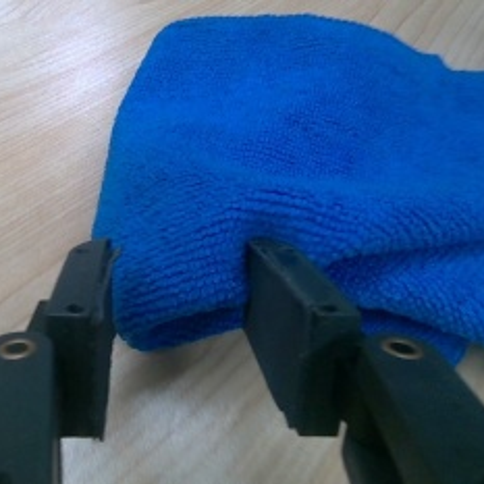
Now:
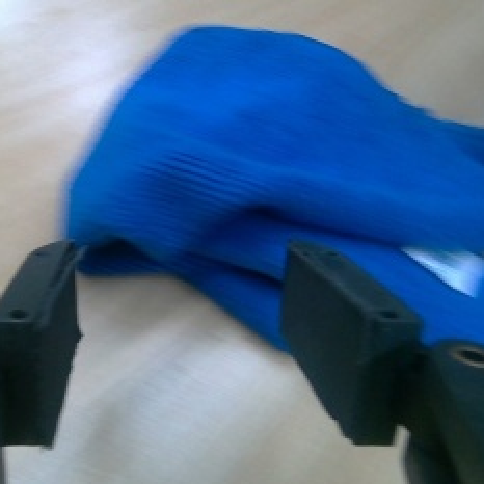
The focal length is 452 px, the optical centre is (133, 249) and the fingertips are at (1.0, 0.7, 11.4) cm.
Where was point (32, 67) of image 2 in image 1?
[24, 47]
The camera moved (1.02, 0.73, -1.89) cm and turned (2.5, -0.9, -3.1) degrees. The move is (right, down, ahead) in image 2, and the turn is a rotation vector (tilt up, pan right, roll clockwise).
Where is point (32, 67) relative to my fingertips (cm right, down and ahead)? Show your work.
In image 1: (24, 47)
Lens distortion: small
Without the rotation = (24, 47) rotated by (-2.5, 0.9, 3.1) degrees = (44, 66)
Parallax in x = 44 − 32 = 12 px
Pixels from centre = 44 − 133 = -89 px
Depth = (focal length × move right − pixels from centre × move ahead) / parallax = (452 × 1.02 − (-89) × (-1.89)) / 12 = (461.04 − 168.21) / 12 = 292.83 / 12 = 24.4 cm
Right of the camera = (x − centre x) × depth / focal length = (32 − 133) × 24.4 / 452 = -5.5 cm
Down from the camera = (y − centre y) × depth / focal length = (67 − 249) × 24.4 / 452 = -9.8 cm
From the fingertips = (right, down, depth) − fingertips = (-5.5, -9.8, 24.4) − (1.0, 0.7, 11.4) = (-6.5, -10.5, 13.0) cm
Between the fingers? no
